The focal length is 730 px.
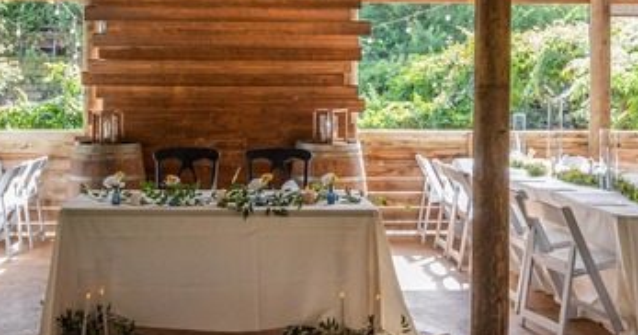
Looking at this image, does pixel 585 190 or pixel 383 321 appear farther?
pixel 585 190

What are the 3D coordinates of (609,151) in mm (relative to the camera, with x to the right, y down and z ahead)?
(2098, -134, 5659)

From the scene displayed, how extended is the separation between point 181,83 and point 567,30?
8076 mm

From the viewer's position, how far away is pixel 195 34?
24.3 feet

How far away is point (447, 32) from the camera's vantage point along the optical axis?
52.6 ft

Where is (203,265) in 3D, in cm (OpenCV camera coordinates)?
(-68, 56, 428)

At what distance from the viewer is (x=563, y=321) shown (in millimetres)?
4482

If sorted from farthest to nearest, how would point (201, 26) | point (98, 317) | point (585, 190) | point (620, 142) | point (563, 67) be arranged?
point (563, 67), point (620, 142), point (201, 26), point (585, 190), point (98, 317)

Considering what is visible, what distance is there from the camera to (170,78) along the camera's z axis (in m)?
7.41

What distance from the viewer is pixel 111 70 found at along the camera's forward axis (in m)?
7.32

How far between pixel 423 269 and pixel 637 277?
2234 mm

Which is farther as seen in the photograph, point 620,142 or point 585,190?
point 620,142

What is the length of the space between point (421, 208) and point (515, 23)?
9.68 m

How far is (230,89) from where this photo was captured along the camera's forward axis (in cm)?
751

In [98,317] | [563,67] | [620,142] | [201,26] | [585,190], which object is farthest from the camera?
[563,67]

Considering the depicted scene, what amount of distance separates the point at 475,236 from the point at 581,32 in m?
10.1

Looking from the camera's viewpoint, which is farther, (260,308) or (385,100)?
(385,100)

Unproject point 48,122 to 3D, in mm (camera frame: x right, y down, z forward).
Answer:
(-4251, -701, 11121)

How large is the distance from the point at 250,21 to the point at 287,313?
12.9 feet

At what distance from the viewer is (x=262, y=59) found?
749cm

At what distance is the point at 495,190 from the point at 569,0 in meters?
5.77

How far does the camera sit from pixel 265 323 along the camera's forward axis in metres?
4.33

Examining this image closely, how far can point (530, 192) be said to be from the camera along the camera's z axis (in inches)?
223
